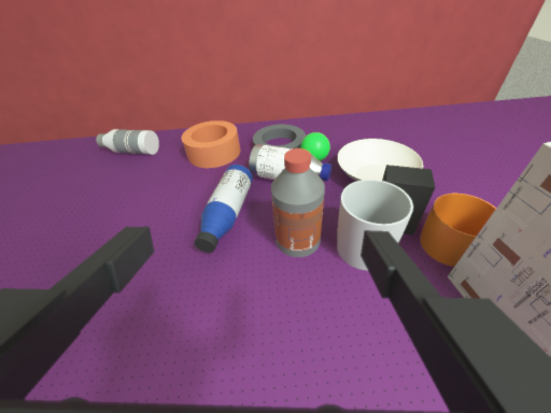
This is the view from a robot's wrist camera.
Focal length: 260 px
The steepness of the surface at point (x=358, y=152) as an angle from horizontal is 43 deg.
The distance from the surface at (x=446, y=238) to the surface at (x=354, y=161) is 23.2 cm.
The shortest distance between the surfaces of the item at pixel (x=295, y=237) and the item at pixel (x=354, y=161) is 10.5 cm.
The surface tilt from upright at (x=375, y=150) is 47 deg.
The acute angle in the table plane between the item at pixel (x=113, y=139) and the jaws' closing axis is 9 deg.
